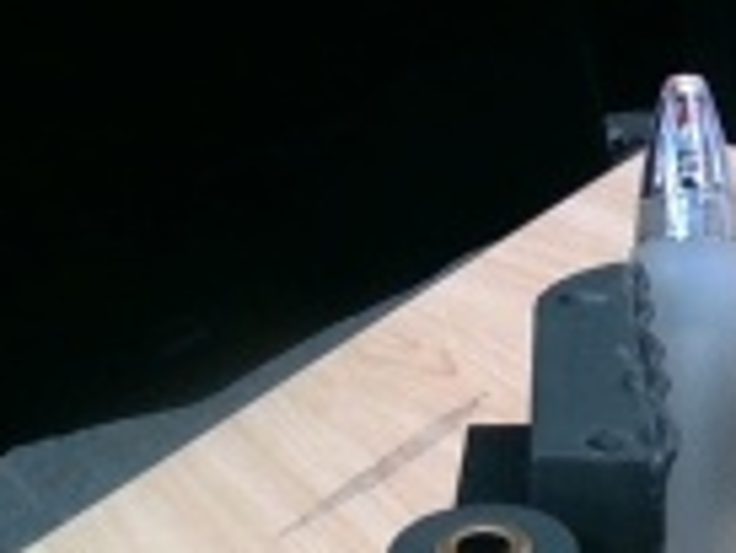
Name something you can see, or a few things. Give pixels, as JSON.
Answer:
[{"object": "translucent white pen", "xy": [695, 351]}]

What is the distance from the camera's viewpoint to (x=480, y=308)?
48.5 centimetres

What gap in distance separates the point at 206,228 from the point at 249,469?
0.694m

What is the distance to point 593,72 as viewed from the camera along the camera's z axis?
1.370 m

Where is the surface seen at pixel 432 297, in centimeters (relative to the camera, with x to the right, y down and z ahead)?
(2.9, 0.9, 50.1)

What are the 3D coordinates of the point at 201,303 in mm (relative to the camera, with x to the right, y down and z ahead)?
(-148, 25, 1135)

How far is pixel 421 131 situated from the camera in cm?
123.9

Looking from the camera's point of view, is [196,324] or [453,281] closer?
[453,281]

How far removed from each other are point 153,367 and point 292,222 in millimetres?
189

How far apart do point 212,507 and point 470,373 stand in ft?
0.346

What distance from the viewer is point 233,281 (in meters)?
1.149

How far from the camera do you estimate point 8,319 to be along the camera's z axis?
1028mm

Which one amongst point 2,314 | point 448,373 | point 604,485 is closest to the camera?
point 604,485

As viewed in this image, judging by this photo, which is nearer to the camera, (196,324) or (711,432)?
(711,432)

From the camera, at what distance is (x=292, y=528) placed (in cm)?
40.8

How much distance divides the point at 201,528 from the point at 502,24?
0.944 m

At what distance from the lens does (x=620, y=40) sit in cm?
139.6

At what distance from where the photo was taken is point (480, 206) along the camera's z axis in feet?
4.330
